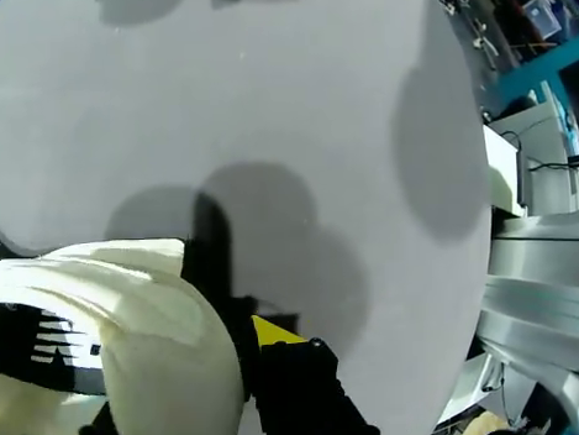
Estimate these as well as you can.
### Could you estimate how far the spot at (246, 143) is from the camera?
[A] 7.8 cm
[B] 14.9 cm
B

